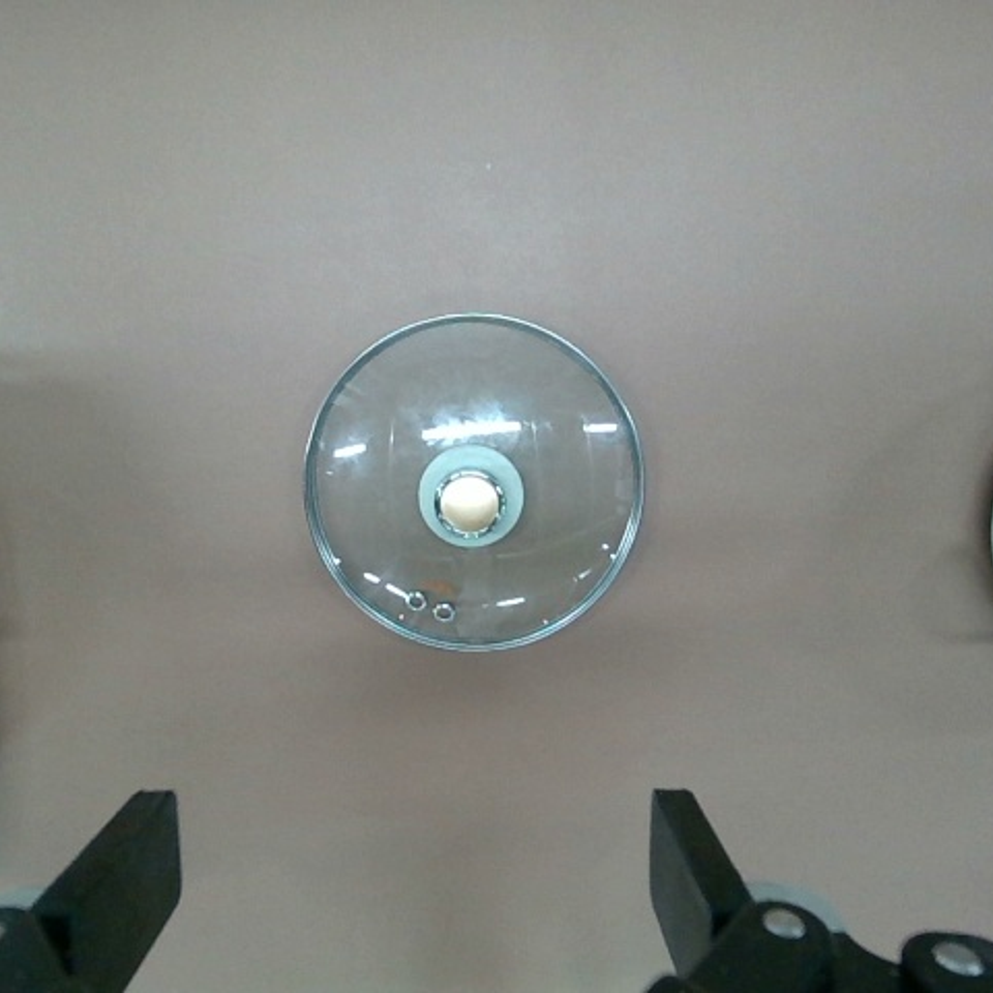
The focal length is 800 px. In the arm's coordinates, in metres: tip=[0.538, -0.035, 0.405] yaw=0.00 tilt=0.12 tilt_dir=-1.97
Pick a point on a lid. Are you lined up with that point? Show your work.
Lid: pixel (476, 476)
Spot straight below the gripper: (477, 490)
Gap right in the picture ≈ 0.000 m
Gap up in the picture ≈ 0.008 m
Picture right, in the arm's axes = (cos(yaw), sin(yaw)) = (cos(0.00), sin(0.00)) = (1.000, 0.000)
Picture up, in the arm's axes = (-sin(yaw), cos(yaw)) = (0.000, 1.000)
Move = gap right * picture right + gap up * picture up = 0.000 * (1.000, 0.000) + 0.008 * (0.000, 1.000) = (0.000, 0.008) m
Target = tip + move = (0.538, -0.035) + (0.000, 0.008) = (0.538, -0.027) m
Length of the move = sqrt(0.000^2 + 0.008^2) = 0.008 m
Lined up (within 0.02 m)? 0.008 < 0.02, so yes
